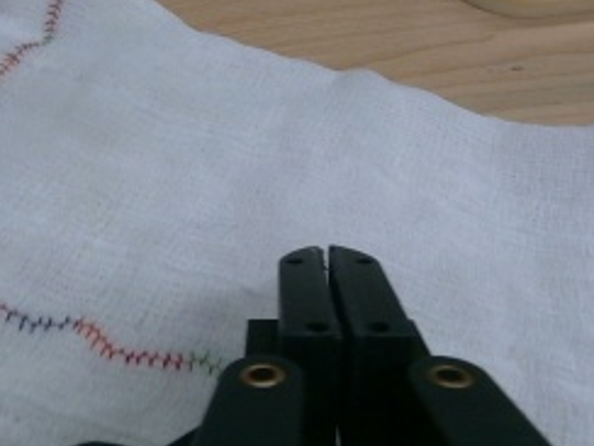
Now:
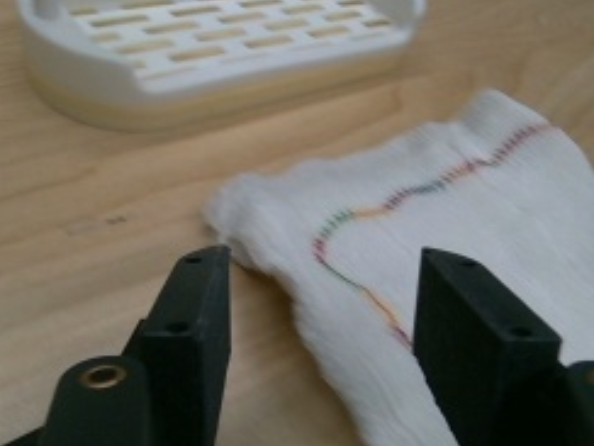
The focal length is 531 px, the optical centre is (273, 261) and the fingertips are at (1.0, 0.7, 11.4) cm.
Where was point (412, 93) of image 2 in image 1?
out of view
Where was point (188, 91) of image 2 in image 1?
out of view
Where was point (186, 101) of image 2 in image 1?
out of view
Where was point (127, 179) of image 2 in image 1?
[516, 45]
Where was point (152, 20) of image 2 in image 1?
out of view
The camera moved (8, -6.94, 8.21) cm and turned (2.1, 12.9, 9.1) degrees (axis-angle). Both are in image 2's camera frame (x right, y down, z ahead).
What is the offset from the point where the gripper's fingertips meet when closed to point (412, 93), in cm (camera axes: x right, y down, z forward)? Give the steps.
In image 1: out of view, so can't triangulate
Depth by eye ≈ 22.7 cm
Right of the camera = (x - centre x) × depth / focal length = (412 - 273) × 22.7 / 531 = 5.9 cm
Down from the camera = (y - centre y) × depth / focal length = (93 - 261) × 22.7 / 531 = -7.2 cm
Offset = (right, down, depth) - fingertips = (5.9, -7.2, 22.7) - (1.0, 0.7, 11.4) = (4.9, -7.9, 11.3) cm
Between the fingers? no
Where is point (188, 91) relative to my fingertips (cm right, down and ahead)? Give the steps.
In image 1: out of view, so can't triangulate
Depth by eye ≈ 17.1 cm
Right of the camera = (x - centre x) × depth / focal length = (188 - 273) × 17.1 / 531 = -2.7 cm
Down from the camera = (y - centre y) × depth / focal length = (91 - 261) × 17.1 / 531 = -5.5 cm
Offset = (right, down, depth) - fingertips = (-2.7, -5.5, 17.1) - (1.0, 0.7, 11.4) = (-3.7, -6.2, 5.7) cm
Between the fingers? no
